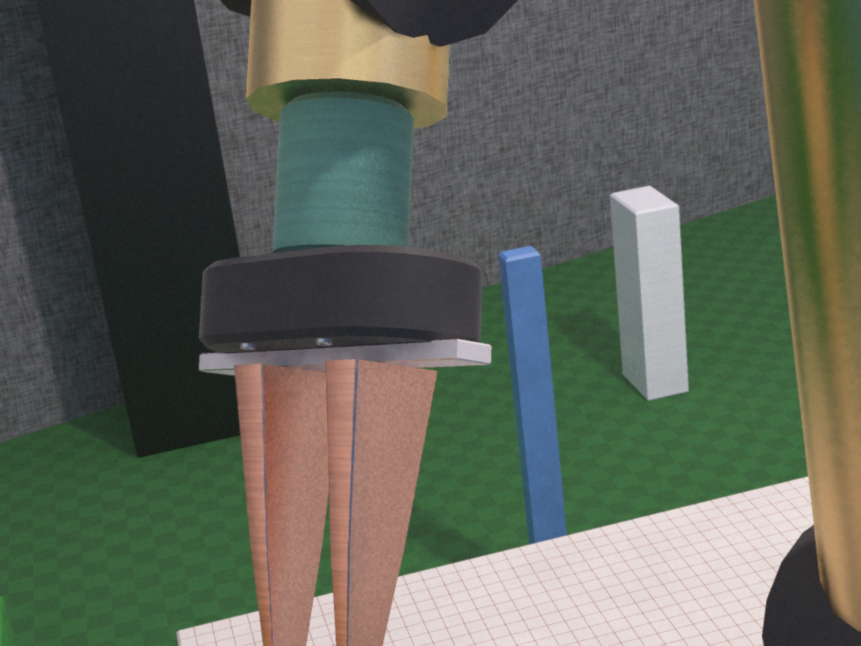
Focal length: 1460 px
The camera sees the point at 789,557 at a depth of 69 centimeters.
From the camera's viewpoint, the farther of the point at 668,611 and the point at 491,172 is the point at 491,172.
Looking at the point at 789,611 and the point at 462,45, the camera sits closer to the point at 789,611.
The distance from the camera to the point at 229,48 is 292 centimeters.
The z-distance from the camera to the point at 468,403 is 285 centimeters.
